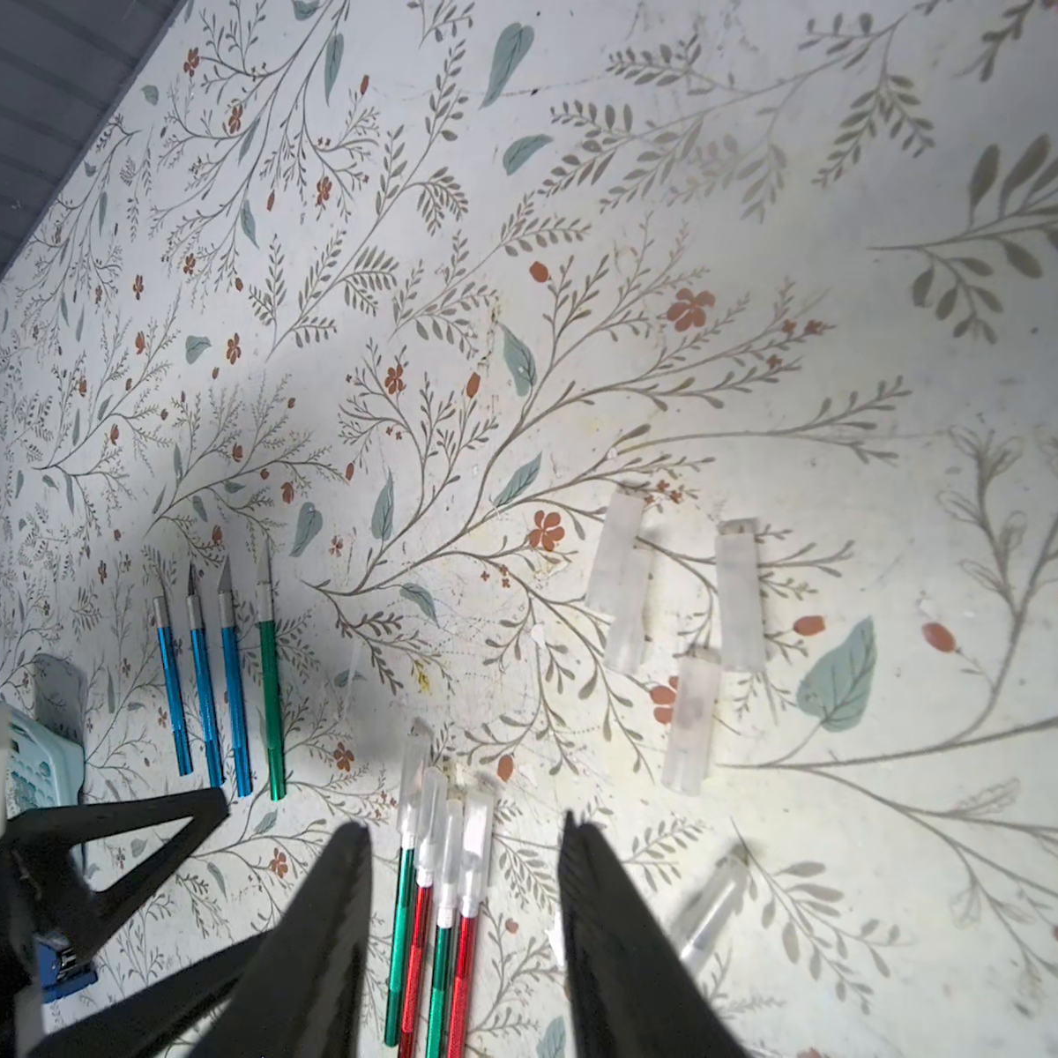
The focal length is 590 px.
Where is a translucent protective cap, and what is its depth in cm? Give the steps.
Location: (478, 799)
Edges: (472, 917), (482, 777)
Span in the image = √((482 - 472)² + (917 - 777)²) = 140 px
Real span ≈ 5.7 cm
Distance from the camera = focal length × real span / span in the image = 590 × 5.7 / 140 = 24.0 cm
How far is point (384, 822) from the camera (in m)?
0.290
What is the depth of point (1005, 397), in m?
0.153
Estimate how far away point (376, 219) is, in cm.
29.3
